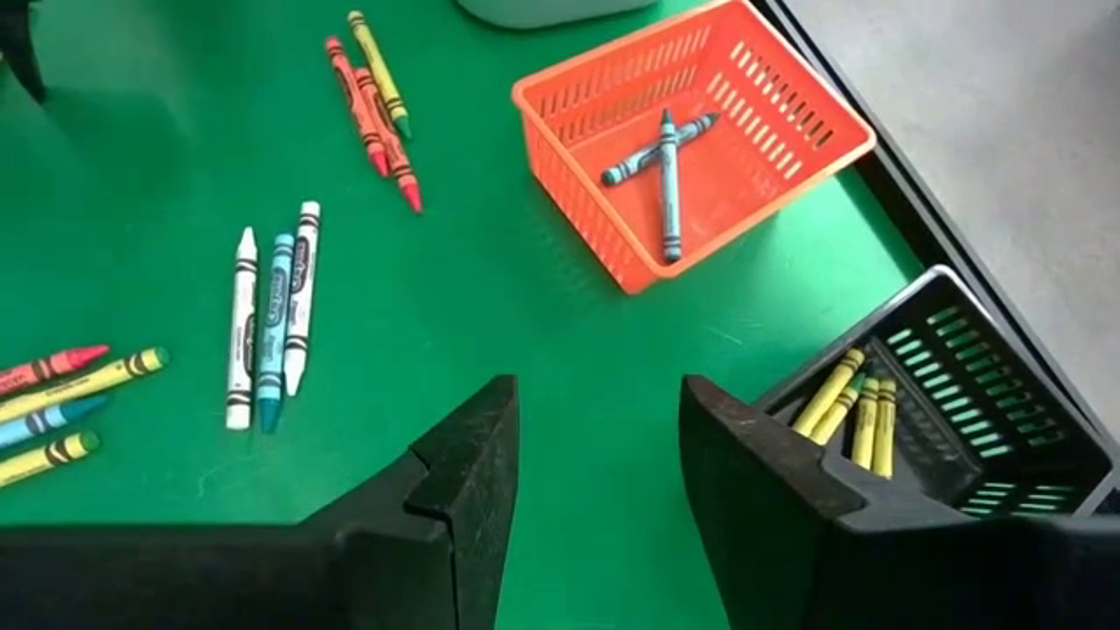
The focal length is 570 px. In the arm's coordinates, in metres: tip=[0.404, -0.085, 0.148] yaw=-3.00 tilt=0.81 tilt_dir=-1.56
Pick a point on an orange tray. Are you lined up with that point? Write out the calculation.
Orange tray: at (735, 79)
Where the gripper would land if lowered straight down: (535, 500)
Offset right in the picture ≈ 0.107 m
Offset up in the picture ≈ 0.229 m
Picture right, in the arm's axes = (cos(yaw), sin(yaw)) = (cos(-3.00), sin(-3.00)) = (-0.990, -0.141)
Picture up, in the arm's axes = (-sin(yaw), cos(yaw)) = (0.141, -0.990)
Move = offset right · picture right + offset up · picture up = 0.107 · (-0.990, -0.141) + 0.229 · (0.141, -0.990) = (-0.074, -0.242) m
Target = tip + move = (0.404, -0.085) + (-0.074, -0.242) = (0.330, -0.327) m
Length of the move = √((-0.074)² + (-0.242)²) = 0.253 m
Lined up (within 0.02 m)? 0.253 ≥ 0.02, so no
